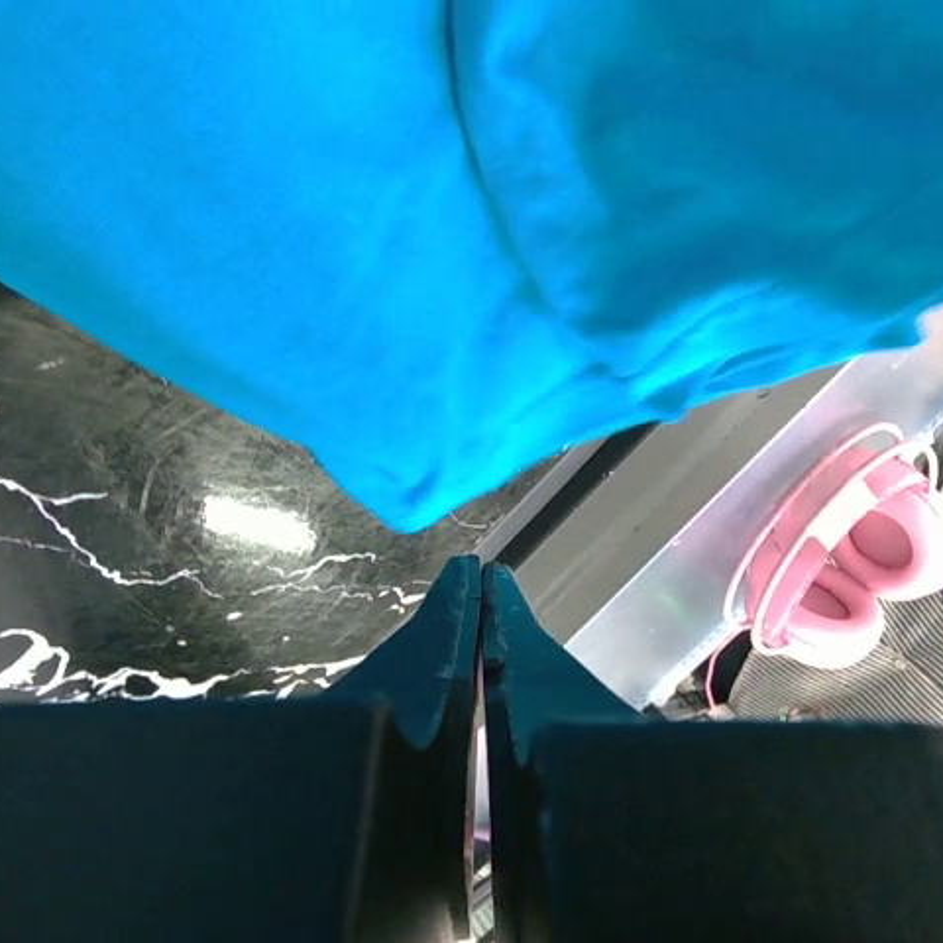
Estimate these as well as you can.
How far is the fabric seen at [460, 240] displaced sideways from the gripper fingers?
0.2 in to the left
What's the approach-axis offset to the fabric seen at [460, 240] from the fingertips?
roughly 2.0 in
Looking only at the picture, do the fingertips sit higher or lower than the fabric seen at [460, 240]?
lower
